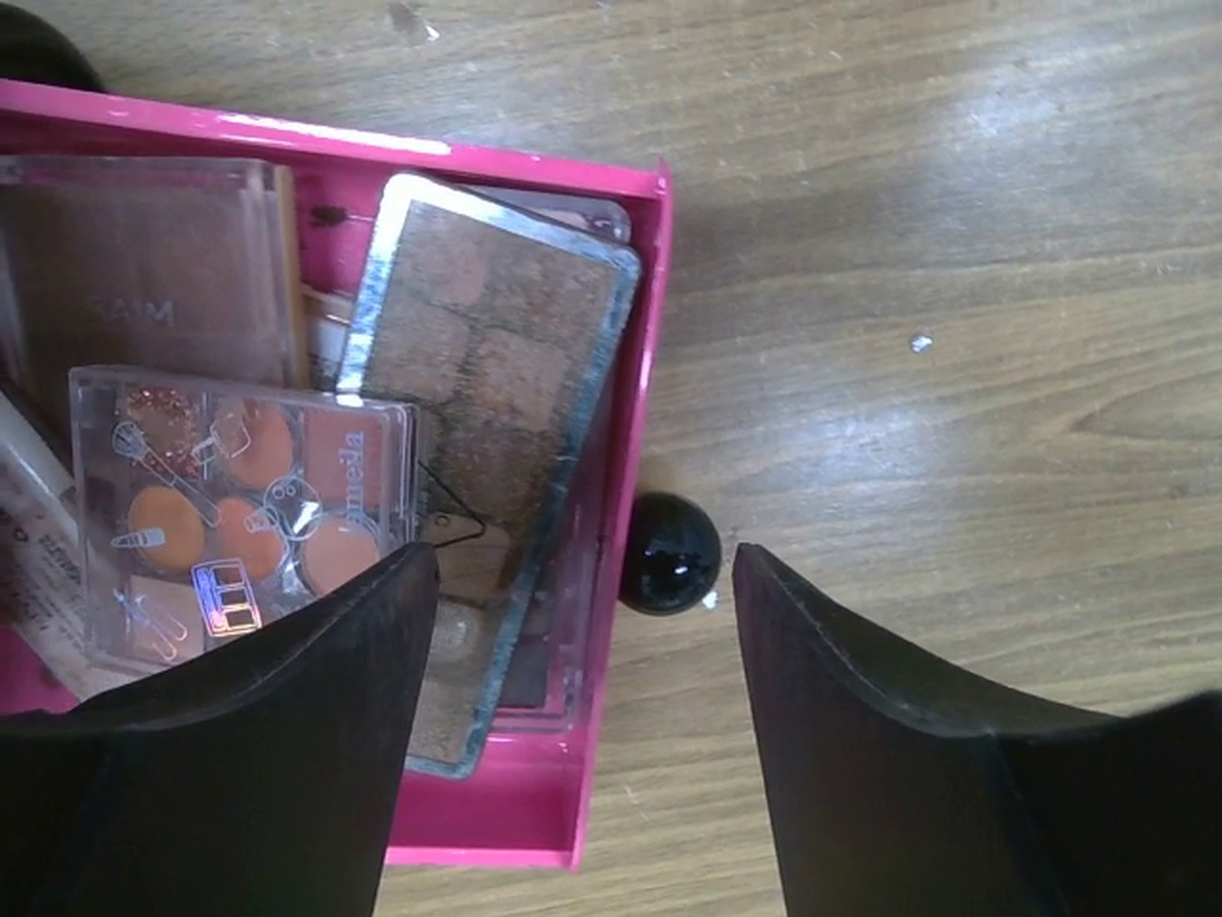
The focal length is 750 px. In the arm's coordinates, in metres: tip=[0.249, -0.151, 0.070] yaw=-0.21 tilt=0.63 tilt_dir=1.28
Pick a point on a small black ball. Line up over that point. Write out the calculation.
Small black ball: pixel (673, 558)
Going straight down, the gripper lands at: (582, 521)
Offset right in the image: about 0.020 m
Offset up in the image: about -0.009 m
Image right, in the arm's axes = (cos(yaw), sin(yaw)) = (cos(-0.21), sin(-0.21)) = (0.978, -0.208)
Image up, in the arm's axes = (-sin(yaw), cos(yaw)) = (0.208, 0.978)
Move = offset right * image right + offset up * image up = 0.020 * (0.978, -0.208) + (-0.009) * (0.208, 0.978) = (0.018, -0.013) m
New position = tip + move = (0.249, -0.151) + (0.018, -0.013) = (0.267, -0.164) m
Length of the move = sqrt(0.018^2 + (-0.013)^2) = 0.022 m
Lined up already (within 0.02 m)? 0.022 >= 0.02, so no
